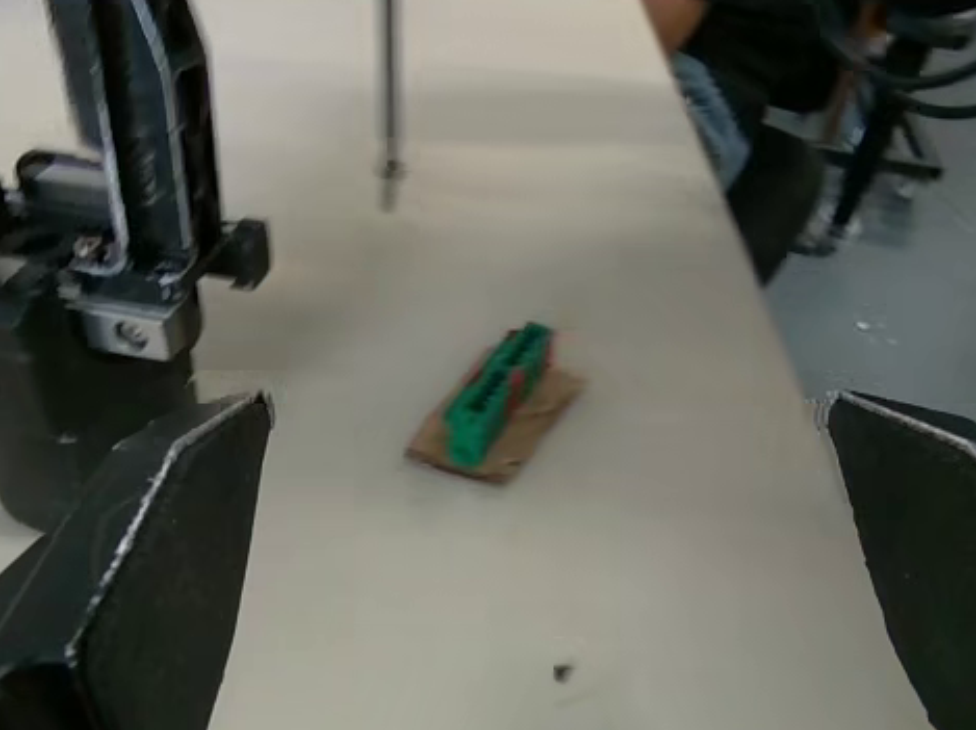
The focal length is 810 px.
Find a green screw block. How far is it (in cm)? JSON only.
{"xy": [517, 365], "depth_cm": 20.9}
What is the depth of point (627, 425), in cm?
21.4
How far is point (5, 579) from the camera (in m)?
0.064
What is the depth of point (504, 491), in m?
0.193
